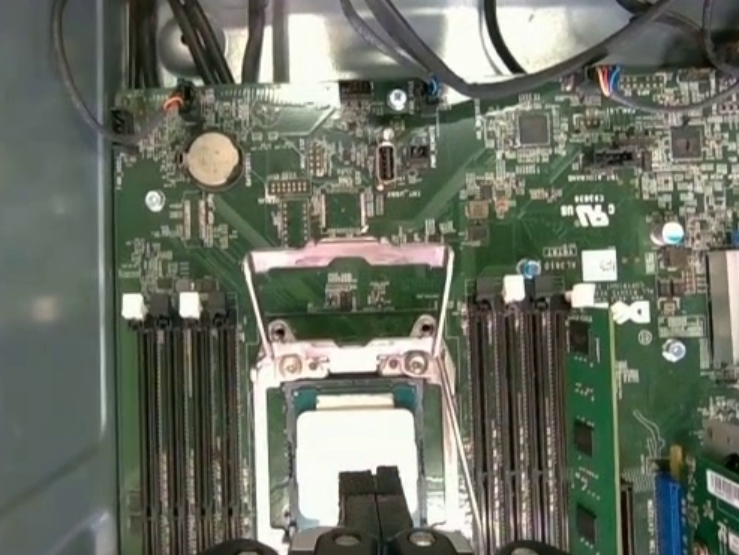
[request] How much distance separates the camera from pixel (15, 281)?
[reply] 161mm
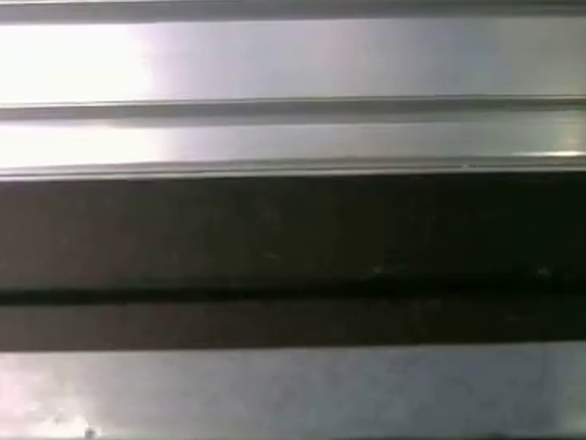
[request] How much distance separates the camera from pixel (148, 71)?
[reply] 240mm
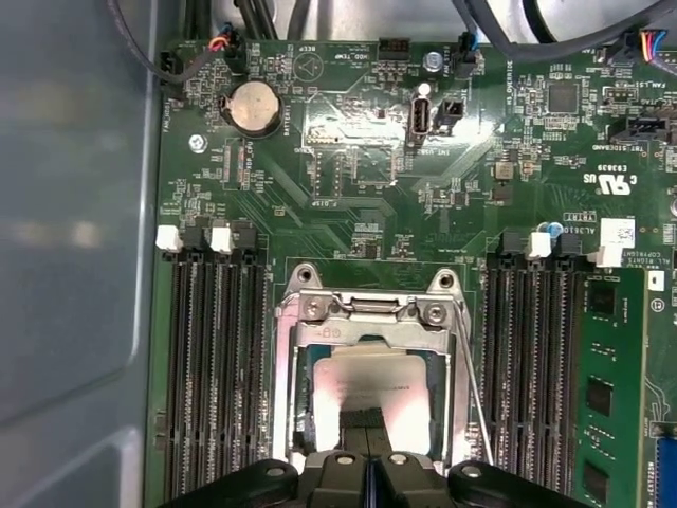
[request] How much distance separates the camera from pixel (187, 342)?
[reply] 168mm
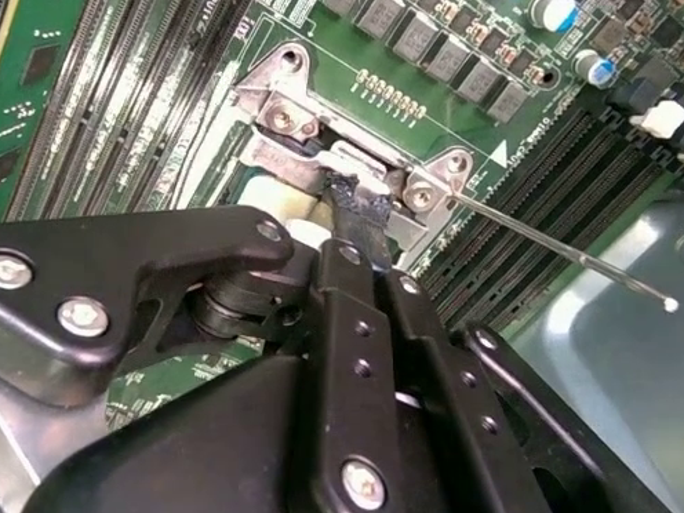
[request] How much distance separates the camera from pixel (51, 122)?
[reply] 138mm
